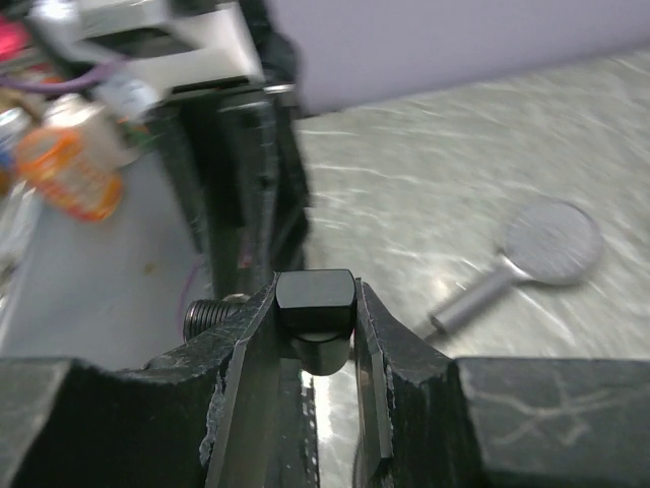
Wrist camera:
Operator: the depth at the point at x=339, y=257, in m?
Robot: 0.580
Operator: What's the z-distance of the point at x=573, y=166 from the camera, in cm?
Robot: 59.0
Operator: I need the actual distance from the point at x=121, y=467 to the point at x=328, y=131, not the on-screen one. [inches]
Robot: 28.2
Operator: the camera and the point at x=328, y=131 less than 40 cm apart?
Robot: no
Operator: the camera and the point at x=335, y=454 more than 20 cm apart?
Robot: yes
